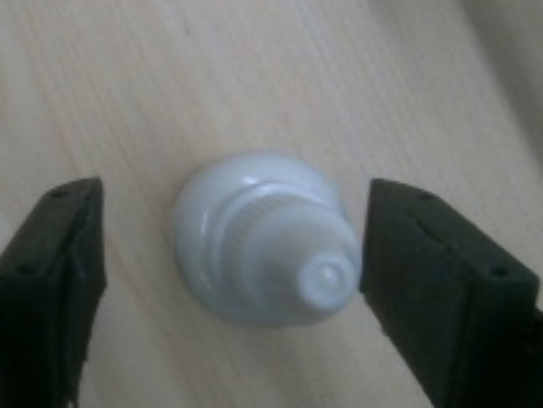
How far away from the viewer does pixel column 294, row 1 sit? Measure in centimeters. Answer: 14.2 centimeters
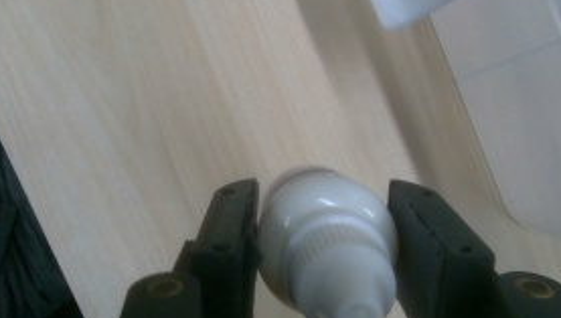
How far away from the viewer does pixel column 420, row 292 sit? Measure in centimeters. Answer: 8.1 centimeters
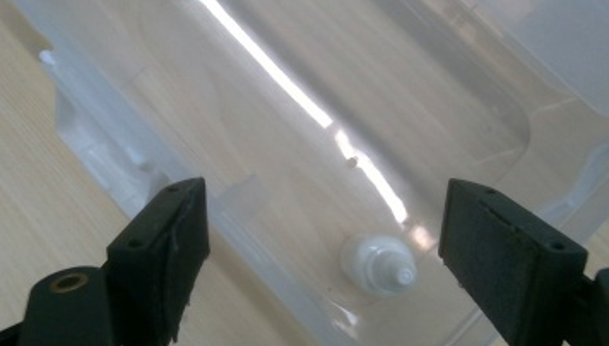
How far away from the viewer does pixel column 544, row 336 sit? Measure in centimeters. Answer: 7.2 centimeters
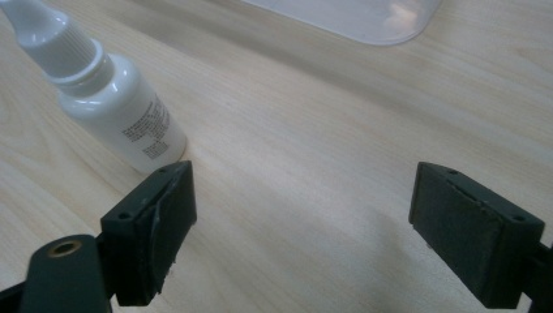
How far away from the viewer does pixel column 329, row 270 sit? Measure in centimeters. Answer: 11.0 centimeters
